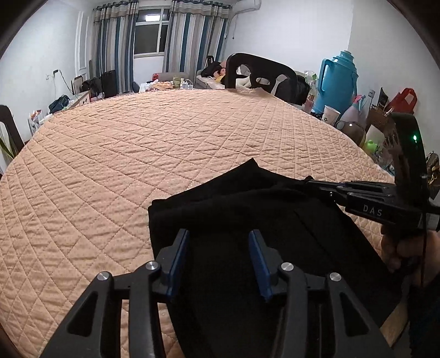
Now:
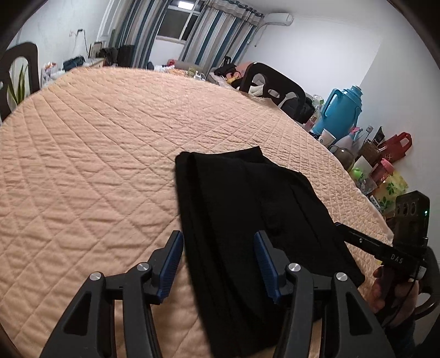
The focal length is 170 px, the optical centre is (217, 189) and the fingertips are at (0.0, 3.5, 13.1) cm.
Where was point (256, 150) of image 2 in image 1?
[251, 164]
